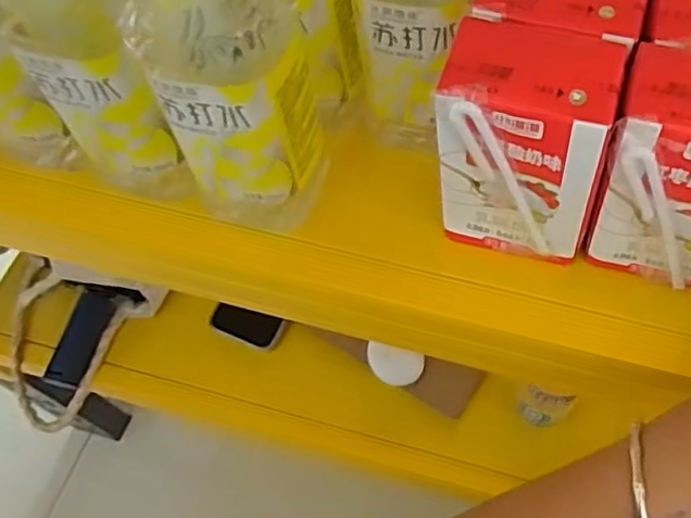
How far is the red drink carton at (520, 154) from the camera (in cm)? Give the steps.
Opposite edges: (539, 26), (493, 249)
Real span ~ 9.6 cm
Span in pixels = sqrt((539 - 493)**2 + (249 - 26)**2) = 228 px
Focal length ~ 700 px
Distance = focal length * real span / span in pixels = 700 * 9.6 / 228 = 29.5 cm
